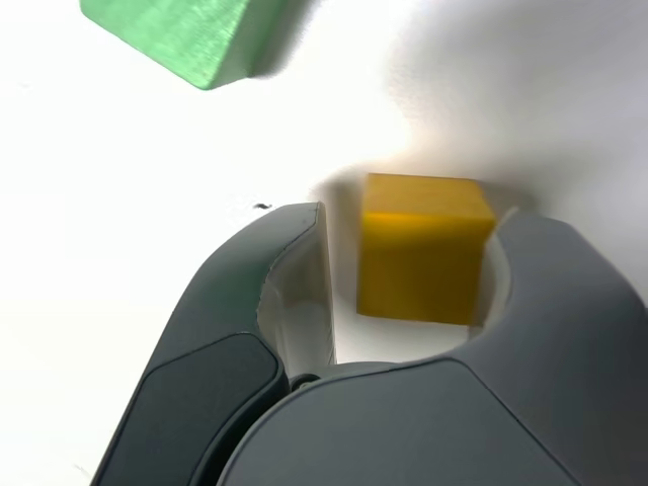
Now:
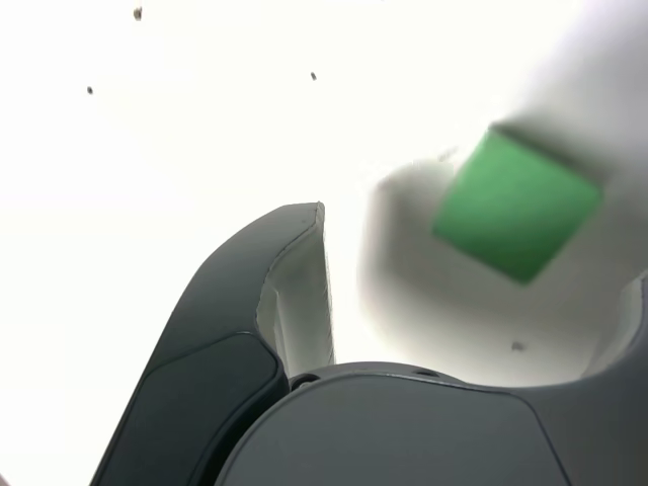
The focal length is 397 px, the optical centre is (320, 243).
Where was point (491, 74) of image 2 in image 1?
out of view
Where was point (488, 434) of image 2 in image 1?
on the gripper
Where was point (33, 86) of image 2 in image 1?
out of view
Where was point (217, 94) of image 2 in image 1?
out of view
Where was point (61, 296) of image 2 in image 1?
out of view
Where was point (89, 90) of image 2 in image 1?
out of view
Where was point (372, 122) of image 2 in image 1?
out of view
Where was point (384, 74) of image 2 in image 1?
out of view
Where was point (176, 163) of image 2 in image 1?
out of view
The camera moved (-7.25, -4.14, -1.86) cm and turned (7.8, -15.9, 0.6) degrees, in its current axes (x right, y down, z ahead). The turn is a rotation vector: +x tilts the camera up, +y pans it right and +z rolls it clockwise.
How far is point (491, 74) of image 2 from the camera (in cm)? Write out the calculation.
In image 1: out of view, so can't triangulate
Estimated depth ≈ 15.3 cm
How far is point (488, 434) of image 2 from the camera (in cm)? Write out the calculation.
In image 1: it moves with the camera, so can't triangulate
Estimated depth ≈ 5.3 cm
